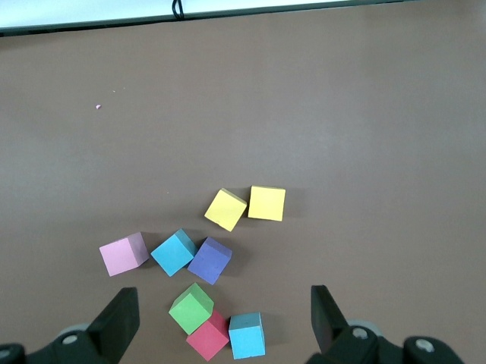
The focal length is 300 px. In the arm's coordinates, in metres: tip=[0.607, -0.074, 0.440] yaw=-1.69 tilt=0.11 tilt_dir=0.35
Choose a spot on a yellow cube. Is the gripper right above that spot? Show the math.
Yellow cube: pixel (225, 211)
Where the gripper would land: (248, 207)
Gap right in the picture ≈ -0.042 m
Gap up in the picture ≈ -0.001 m
Picture right, in the arm's axes = (cos(yaw), sin(yaw)) = (cos(-1.69), sin(-1.69)) = (-0.119, -0.993)
Picture up, in the arm's axes = (-sin(yaw), cos(yaw)) = (0.993, -0.119)
Move = gap right · picture right + gap up · picture up = -0.042 · (-0.119, -0.993) + (-0.001) · (0.993, -0.119) = (0.004, 0.042) m
Goal = tip + move = (0.607, -0.074) + (0.004, 0.042) = (0.611, -0.032) m
Distance to move = √(0.004² + 0.042²) = 0.042 m
Lined up (within 0.02 m)? 0.042 ≥ 0.02, so no
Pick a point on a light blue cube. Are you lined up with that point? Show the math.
Light blue cube: pixel (178, 250)
Where the gripper would land: (248, 207)
Gap right in the picture ≈ -0.133 m
Gap up in the picture ≈ -0.074 m
Picture right, in the arm's axes = (cos(yaw), sin(yaw)) = (cos(-1.69), sin(-1.69)) = (-0.119, -0.993)
Picture up, in the arm's axes = (-sin(yaw), cos(yaw)) = (0.993, -0.119)
Move = gap right · picture right + gap up · picture up = -0.133 · (-0.119, -0.993) + (-0.074) · (0.993, -0.119) = (-0.058, 0.141) m
Goal = tip + move = (0.607, -0.074) + (-0.058, 0.141) = (0.549, 0.067) m
Distance to move = √((-0.058)² + 0.141²) = 0.152 m
Lined up (within 0.02 m)? 0.152 ≥ 0.02, so no
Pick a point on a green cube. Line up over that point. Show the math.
Green cube: pixel (191, 310)
Where the gripper would land: (248, 207)
Gap right in the picture ≈ -0.110 m
Gap up in the picture ≈ -0.190 m
Picture right, in the arm's axes = (cos(yaw), sin(yaw)) = (cos(-1.69), sin(-1.69)) = (-0.119, -0.993)
Picture up, in the arm's axes = (-sin(yaw), cos(yaw)) = (0.993, -0.119)
Move = gap right · picture right + gap up · picture up = -0.110 · (-0.119, -0.993) + (-0.190) · (0.993, -0.119) = (-0.176, 0.132) m
Goal = tip + move = (0.607, -0.074) + (-0.176, 0.132) = (0.431, 0.058) m
Distance to move = √((-0.176)² + 0.132²) = 0.220 m
Lined up already (within 0.02 m)? 0.220 ≥ 0.02, so no
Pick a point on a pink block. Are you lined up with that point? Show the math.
Pink block: pixel (125, 254)
Where the gripper would land: (248, 207)
Gap right in the picture ≈ -0.230 m
Gap up in the picture ≈ -0.079 m
Picture right, in the arm's axes = (cos(yaw), sin(yaw)) = (cos(-1.69), sin(-1.69)) = (-0.119, -0.993)
Picture up, in the arm's axes = (-sin(yaw), cos(yaw)) = (0.993, -0.119)
Move = gap right · picture right + gap up · picture up = -0.230 · (-0.119, -0.993) + (-0.079) · (0.993, -0.119) = (-0.051, 0.238) m
Goal = tip + move = (0.607, -0.074) + (-0.051, 0.238) = (0.556, 0.164) m
Distance to move = √((-0.051)² + 0.238²) = 0.243 m
Lined up (within 0.02 m)? 0.243 ≥ 0.02, so no
